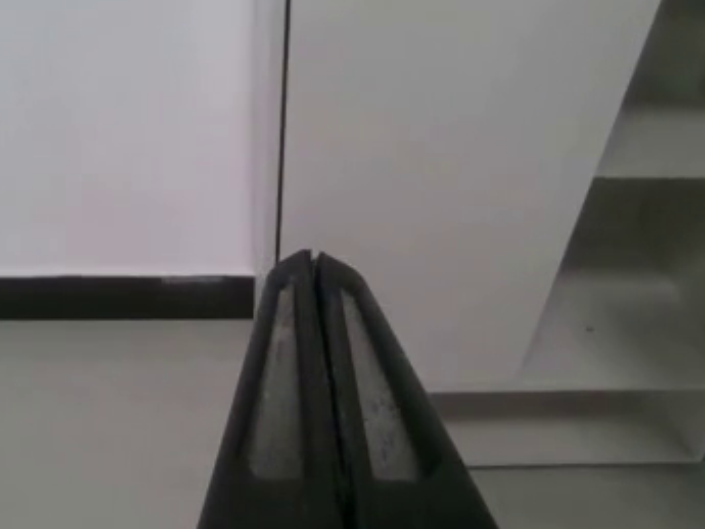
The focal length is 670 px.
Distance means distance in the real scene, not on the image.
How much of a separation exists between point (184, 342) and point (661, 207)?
459 millimetres

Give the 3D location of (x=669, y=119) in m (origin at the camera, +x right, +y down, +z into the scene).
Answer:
(0.236, -0.109, 0.548)

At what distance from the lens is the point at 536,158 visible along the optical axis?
1.328 feet

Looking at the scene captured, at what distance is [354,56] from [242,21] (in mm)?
213

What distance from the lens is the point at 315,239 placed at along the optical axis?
409 millimetres

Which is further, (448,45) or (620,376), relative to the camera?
(620,376)

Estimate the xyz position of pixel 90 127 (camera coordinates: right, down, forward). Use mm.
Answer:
(-223, -117, 545)

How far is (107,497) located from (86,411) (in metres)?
0.090

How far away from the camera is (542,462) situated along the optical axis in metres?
0.602

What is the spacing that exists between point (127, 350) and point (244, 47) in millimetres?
300

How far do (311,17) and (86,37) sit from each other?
263 mm

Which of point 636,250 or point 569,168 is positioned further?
point 636,250

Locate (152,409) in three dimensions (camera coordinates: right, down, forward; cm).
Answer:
(-18.3, 13.1, 57.9)

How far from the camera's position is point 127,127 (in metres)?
0.550

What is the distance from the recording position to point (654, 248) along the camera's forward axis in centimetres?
65.6

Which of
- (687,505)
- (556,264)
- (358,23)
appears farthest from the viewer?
(687,505)

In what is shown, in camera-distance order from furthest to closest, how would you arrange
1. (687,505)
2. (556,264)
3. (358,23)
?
(687,505)
(556,264)
(358,23)

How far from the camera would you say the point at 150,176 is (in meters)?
0.578

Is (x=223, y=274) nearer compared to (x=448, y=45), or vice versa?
(x=448, y=45)

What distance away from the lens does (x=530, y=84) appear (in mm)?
377

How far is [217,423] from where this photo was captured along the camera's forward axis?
1.900 ft

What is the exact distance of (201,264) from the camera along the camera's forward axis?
0.634m

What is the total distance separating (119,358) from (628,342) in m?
0.451
